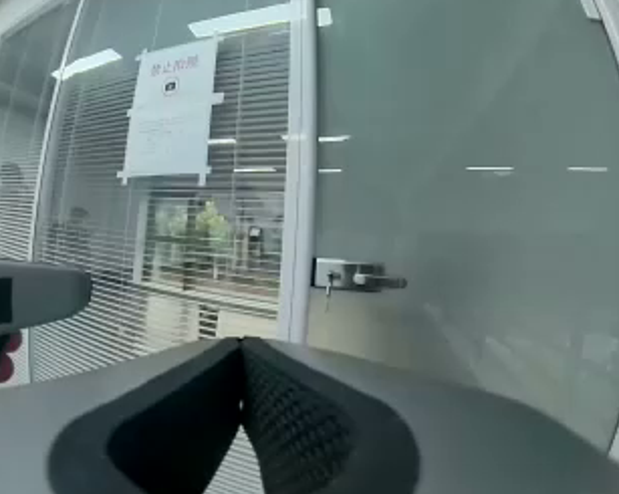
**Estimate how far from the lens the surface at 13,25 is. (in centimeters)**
103.4 centimeters.

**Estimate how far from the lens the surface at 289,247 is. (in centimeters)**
76.4 centimeters.

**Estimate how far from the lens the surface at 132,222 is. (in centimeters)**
86.6 centimeters.

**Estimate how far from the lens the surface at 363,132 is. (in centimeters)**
77.7 centimeters.

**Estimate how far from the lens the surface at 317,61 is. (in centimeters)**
78.7 centimeters.

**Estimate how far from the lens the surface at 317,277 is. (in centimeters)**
79.2 centimeters.

